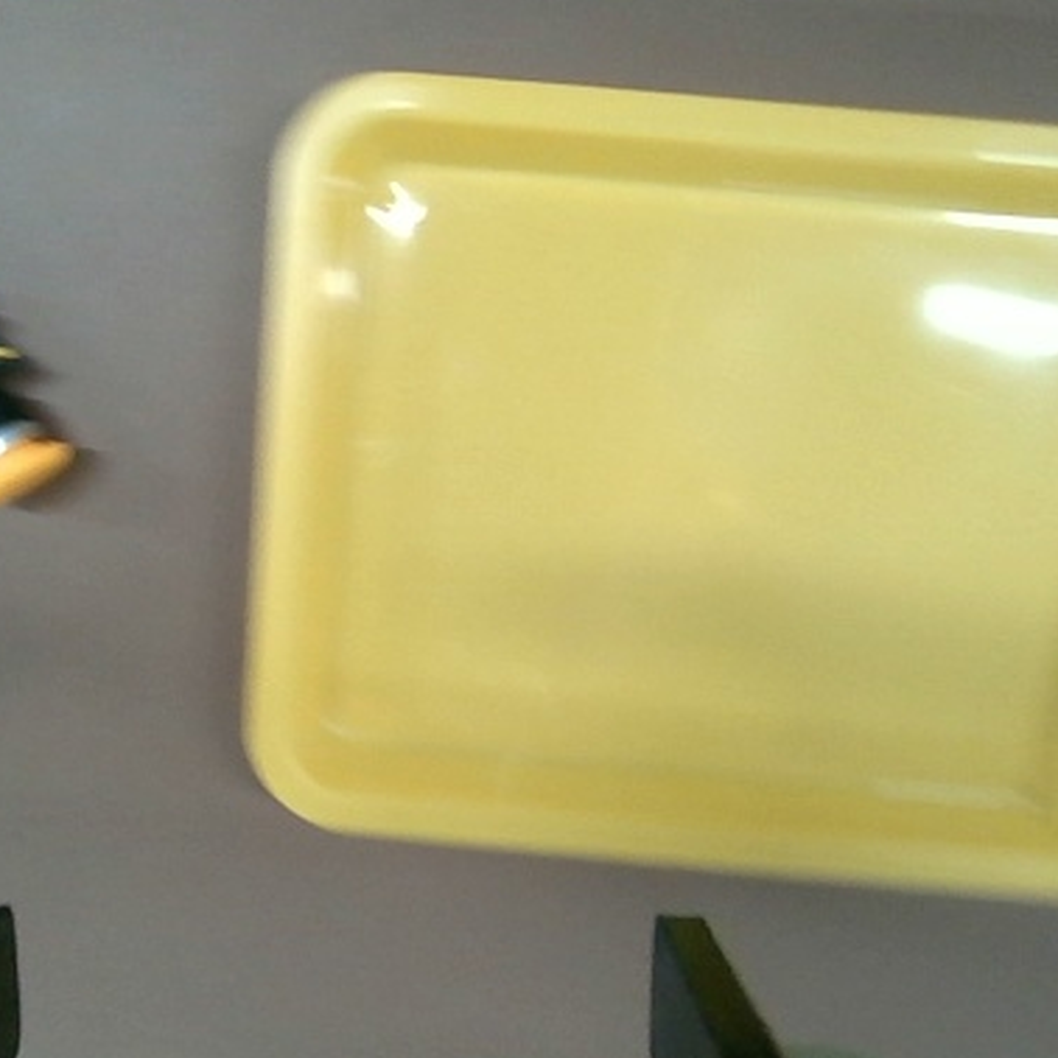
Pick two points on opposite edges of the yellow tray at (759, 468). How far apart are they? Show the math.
Real span ≈ 27.1 cm
Edge pixels: (730, 869), (795, 108)
Span in the image = √((795 - 730)² + (869 - 108)²) = 764 px
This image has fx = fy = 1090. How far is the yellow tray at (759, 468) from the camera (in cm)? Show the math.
Depth = focal length × real span / span in the image = 1090 × 27.1 / 764 = 38.7 cm
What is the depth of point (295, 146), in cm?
35.9
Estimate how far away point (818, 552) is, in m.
0.402
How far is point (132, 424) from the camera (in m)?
0.405
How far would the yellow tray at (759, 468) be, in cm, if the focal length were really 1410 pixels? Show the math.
Depth = focal length × real span / span in the image = 1410 × 27.1 / 764 = 50.0 cm
